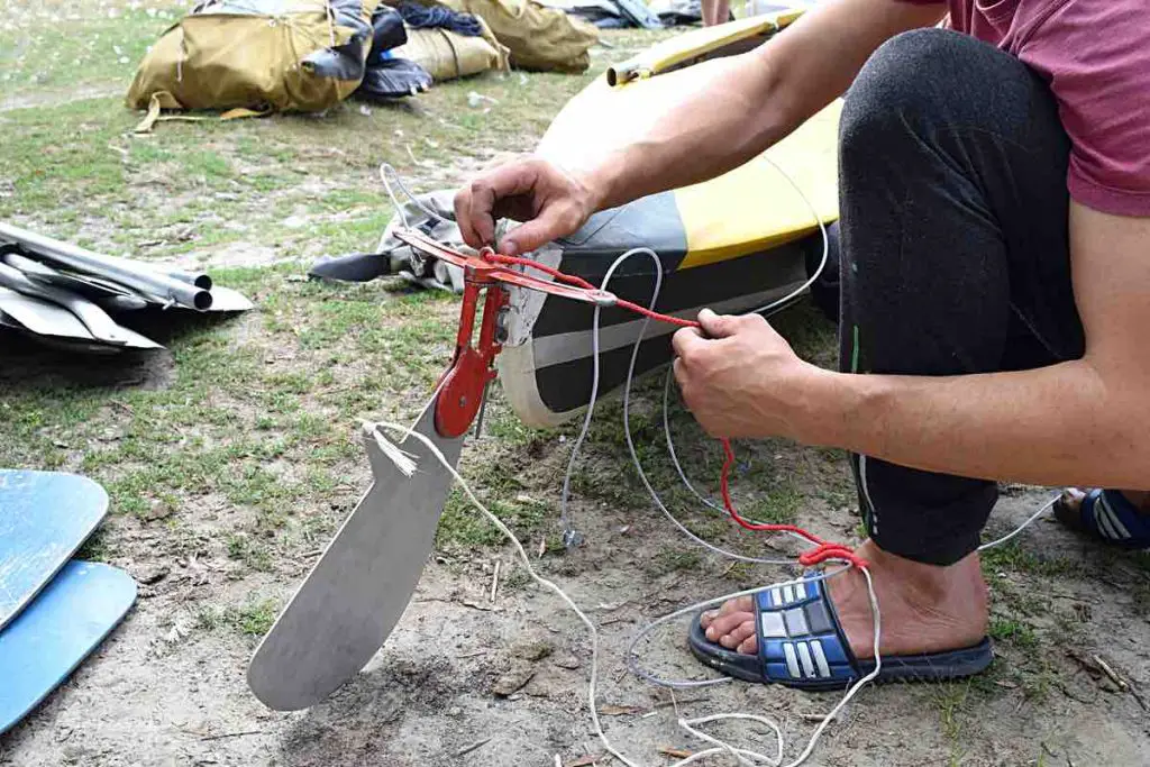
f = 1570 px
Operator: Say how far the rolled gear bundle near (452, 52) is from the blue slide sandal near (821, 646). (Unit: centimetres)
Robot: 309 cm
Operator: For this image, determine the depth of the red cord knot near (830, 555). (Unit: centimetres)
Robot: 160 cm
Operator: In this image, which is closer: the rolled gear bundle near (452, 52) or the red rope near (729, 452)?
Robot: the red rope
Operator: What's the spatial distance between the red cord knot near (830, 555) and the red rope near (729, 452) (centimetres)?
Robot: 15 cm
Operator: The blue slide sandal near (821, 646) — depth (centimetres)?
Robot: 154 cm
